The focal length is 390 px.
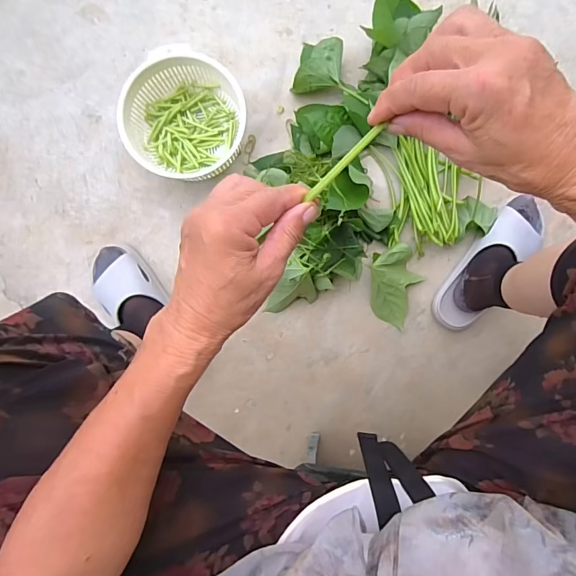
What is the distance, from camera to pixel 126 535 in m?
0.275

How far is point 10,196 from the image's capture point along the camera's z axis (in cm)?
77.4

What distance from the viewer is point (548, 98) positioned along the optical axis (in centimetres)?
20.1

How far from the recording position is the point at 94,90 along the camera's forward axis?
76.5 centimetres

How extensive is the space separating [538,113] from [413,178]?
1.675 feet

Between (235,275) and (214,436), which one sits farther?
(214,436)

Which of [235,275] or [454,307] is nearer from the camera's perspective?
[235,275]

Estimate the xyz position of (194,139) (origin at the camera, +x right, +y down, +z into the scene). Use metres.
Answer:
(-0.167, -0.272, 0.726)

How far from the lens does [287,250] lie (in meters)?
0.269

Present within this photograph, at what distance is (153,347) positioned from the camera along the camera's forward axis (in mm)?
269

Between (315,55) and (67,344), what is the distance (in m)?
0.607

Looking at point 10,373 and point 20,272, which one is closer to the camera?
point 10,373

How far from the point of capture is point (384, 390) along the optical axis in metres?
0.722

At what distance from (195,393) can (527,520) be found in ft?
1.899

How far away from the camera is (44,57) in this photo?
0.777 m

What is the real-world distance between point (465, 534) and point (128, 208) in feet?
2.364

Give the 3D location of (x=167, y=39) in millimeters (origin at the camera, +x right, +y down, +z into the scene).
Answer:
(-225, -472, 759)

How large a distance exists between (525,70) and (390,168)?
0.526 metres

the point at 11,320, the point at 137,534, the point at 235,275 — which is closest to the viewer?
the point at 235,275

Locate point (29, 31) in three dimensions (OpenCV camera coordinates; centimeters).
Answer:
(-48.9, -49.1, 78.3)

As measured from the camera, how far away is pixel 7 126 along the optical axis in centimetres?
78.0

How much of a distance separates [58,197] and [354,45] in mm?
624

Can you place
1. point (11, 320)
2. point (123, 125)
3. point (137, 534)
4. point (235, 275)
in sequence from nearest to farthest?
point (235, 275)
point (137, 534)
point (11, 320)
point (123, 125)
